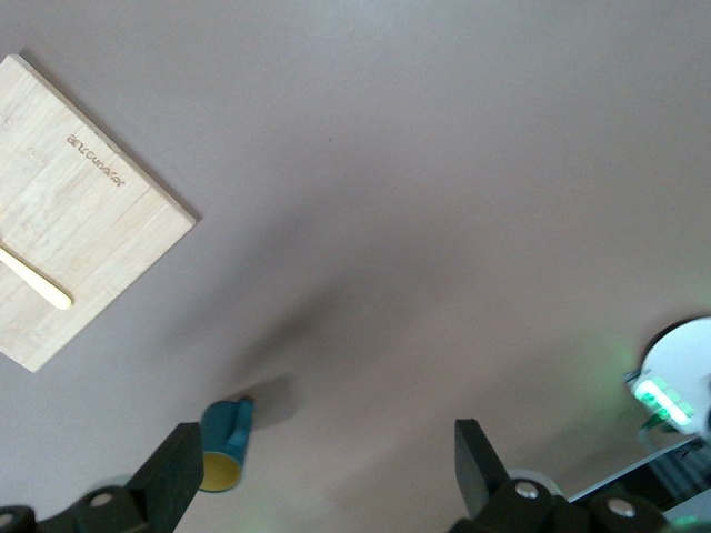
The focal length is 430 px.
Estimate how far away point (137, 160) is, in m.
0.484
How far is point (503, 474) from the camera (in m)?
0.115
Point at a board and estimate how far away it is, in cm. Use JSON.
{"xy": [87, 219], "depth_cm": 49.3}
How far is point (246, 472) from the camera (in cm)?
71.6
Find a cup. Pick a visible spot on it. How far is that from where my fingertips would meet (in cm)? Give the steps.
Where the fingertips would meet: at (329, 424), depth ≈ 16.4 cm
Cup: at (226, 424), depth ≈ 59.0 cm
Forward = object depth − fingertip depth = 59.0 − 16.4 = 42.6 cm
Right of the fingertips ≈ -17.1 cm
Down from the fingertips ≈ 15.6 cm
Total distance = √(forward² + right² + down²) = √(42.6² + (-17.1)² + 15.6²) = 48.5 cm
